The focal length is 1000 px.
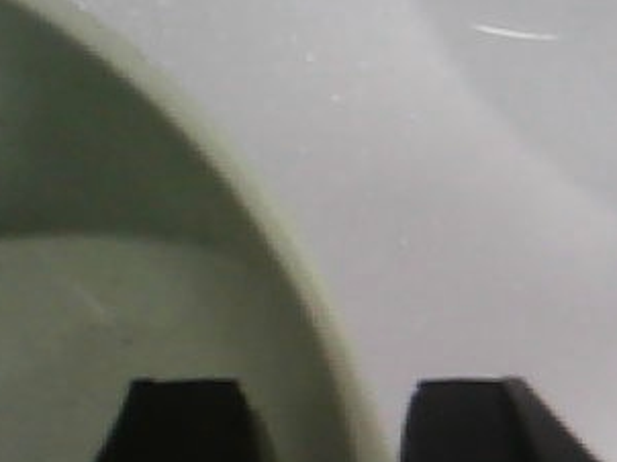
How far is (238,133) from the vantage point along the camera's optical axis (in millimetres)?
157

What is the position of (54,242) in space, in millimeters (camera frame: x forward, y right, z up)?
(153, -39, -2)

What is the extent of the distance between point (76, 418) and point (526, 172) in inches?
3.11

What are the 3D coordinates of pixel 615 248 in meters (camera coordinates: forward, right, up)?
(0.159, 0.048, -0.003)

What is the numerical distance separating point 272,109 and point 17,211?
4.2 centimetres

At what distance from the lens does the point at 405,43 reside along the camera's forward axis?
15.9cm

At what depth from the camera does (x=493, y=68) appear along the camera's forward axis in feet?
0.522

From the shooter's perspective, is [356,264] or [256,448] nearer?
[256,448]

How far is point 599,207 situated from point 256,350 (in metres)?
0.058

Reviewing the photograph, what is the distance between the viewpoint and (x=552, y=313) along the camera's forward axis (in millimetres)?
158

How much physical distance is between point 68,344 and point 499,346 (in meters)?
0.066

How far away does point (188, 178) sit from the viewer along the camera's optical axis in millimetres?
150

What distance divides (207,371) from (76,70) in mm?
48

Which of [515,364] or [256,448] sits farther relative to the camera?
[515,364]

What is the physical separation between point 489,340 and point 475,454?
60 millimetres

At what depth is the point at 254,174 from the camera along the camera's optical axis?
0.156 meters

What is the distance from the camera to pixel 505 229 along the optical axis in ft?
0.520

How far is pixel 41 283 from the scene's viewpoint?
0.503 ft

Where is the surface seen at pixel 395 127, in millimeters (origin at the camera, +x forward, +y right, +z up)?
(158, 14, 16)

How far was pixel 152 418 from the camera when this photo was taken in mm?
103
